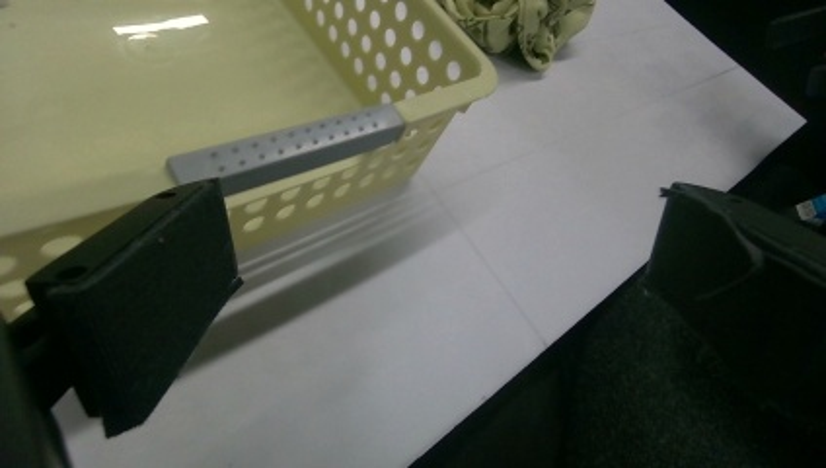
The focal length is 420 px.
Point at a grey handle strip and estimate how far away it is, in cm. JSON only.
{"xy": [271, 156], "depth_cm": 12.3}
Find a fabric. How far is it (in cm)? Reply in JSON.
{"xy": [534, 24], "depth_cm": 31.7}
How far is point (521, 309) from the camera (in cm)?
22.8
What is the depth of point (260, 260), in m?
0.19
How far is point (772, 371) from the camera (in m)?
0.07
